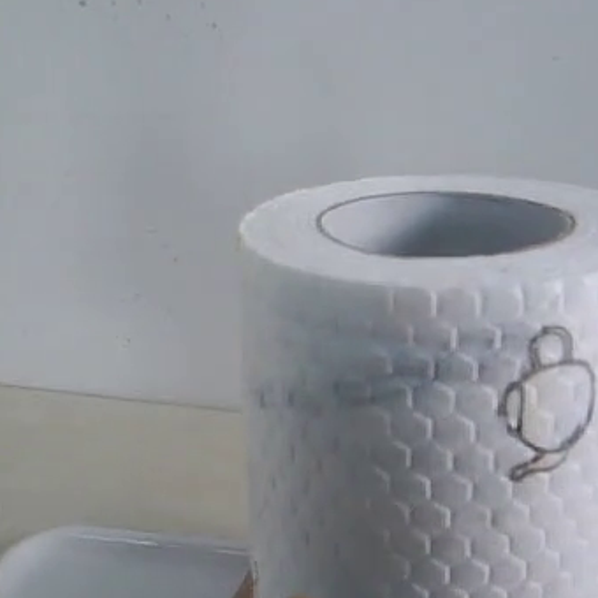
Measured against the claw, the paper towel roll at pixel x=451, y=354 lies right.
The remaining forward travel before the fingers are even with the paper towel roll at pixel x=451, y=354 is 1 inch.
